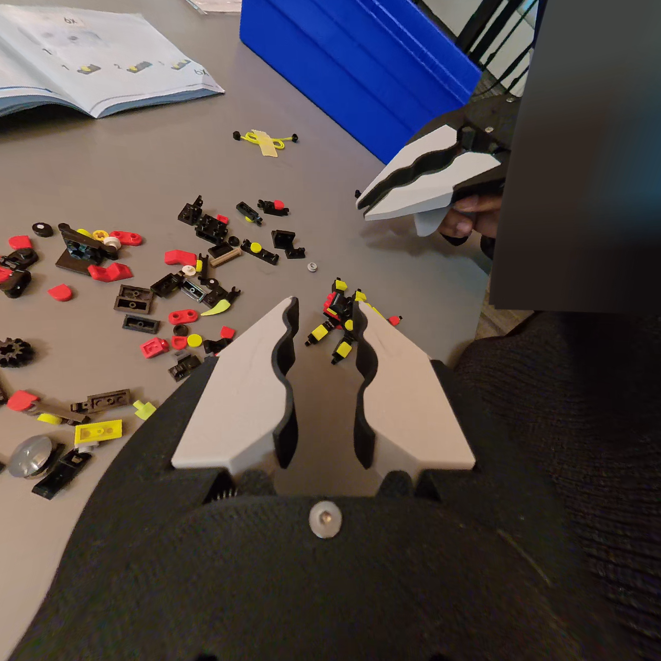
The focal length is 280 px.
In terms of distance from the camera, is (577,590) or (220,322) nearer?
(577,590)

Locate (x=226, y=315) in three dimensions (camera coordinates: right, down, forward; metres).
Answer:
(-0.069, -0.010, 0.183)

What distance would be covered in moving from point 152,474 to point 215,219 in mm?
186

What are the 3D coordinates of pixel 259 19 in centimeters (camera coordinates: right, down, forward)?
(-8.0, -34.8, 31.0)

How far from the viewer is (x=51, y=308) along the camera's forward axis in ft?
0.466

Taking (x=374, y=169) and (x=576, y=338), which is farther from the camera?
(x=374, y=169)

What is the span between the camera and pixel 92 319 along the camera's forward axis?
148 millimetres

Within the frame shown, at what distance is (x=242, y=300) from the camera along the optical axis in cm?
19.4

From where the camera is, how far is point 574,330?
0.187 m

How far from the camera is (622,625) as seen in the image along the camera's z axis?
112 mm

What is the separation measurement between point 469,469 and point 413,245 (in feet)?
0.975

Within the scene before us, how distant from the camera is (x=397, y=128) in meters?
0.335

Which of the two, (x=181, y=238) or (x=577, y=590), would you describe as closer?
(x=577, y=590)

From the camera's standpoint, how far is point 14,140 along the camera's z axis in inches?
6.60

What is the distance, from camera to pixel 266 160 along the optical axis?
267 mm

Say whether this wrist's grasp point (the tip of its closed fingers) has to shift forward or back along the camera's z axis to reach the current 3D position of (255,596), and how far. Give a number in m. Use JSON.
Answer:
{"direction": "back", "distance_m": 0.111}

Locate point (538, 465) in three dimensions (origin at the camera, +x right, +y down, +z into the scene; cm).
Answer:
(12.5, 8.1, 16.7)

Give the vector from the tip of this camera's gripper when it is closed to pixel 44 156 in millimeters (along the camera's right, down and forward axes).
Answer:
(-178, -94, 19)

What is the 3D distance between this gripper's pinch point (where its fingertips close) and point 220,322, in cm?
7.7

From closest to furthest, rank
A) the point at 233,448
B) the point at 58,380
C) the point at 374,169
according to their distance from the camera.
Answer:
the point at 233,448 → the point at 58,380 → the point at 374,169

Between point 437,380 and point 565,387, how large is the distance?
0.440ft

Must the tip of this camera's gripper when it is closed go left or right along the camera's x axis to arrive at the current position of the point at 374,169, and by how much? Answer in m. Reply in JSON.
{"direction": "right", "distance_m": 0.057}

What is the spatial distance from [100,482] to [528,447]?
0.216 meters

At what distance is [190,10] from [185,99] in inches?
6.62

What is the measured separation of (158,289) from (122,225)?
0.052 m

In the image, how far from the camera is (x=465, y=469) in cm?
6.3

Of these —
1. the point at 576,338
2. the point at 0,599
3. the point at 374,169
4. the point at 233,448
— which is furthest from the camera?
the point at 374,169
